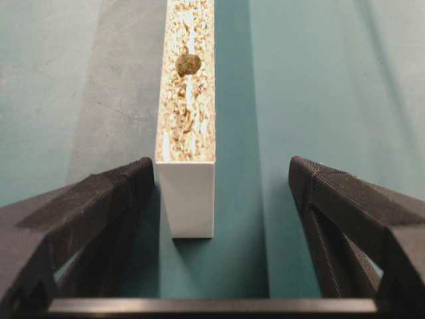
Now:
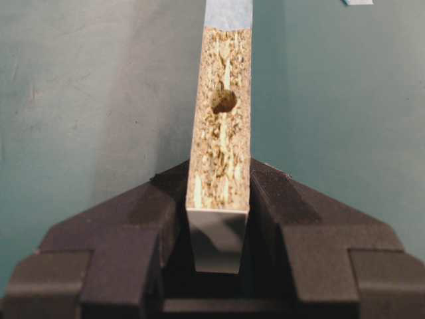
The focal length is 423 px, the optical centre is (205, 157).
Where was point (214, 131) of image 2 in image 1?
[180, 92]
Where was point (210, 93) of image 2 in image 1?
[175, 57]
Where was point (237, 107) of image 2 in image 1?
[202, 69]
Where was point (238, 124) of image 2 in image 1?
[203, 84]
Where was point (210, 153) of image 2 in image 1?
[177, 111]
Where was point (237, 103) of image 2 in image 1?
[201, 65]
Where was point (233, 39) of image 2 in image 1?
[196, 8]
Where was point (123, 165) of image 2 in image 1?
[89, 144]
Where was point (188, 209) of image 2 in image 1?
[157, 162]
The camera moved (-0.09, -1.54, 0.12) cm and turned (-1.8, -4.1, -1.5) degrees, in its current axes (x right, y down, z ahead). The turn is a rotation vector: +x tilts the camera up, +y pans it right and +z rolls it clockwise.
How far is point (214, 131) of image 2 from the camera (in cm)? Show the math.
Same point in image 1: (180, 92)
Lens distortion: small
With the camera's turn undone = (180, 92) rotated by (1.8, 4.1, 1.5) degrees = (212, 78)
Parallax in y = 78 - 131 = -53 px
Pixels from centre = 78 - 157 = -79 px
Depth = (focal length * move down - pixels from centre * move ahead) / parallax = (423 * (-1.54) - (-79) * 0.12) / (-53) = (-651.42 - (-9.48)) / (-53) = -641.94 / (-53) = 12.1 cm
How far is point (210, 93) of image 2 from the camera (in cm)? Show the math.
Same point in image 1: (175, 57)
Lens distortion: small
With the camera's turn undone = (175, 57) rotated by (1.8, 4.1, 1.5) degrees = (208, 43)
Parallax in y = 43 - 93 = -50 px
Pixels from centre = 43 - 157 = -114 px
Depth = (focal length * move down - pixels from centre * move ahead) / parallax = (423 * (-1.54) - (-114) * 0.12) / (-50) = (-651.42 - (-13.68)) / (-50) = -637.74 / (-50) = 12.8 cm
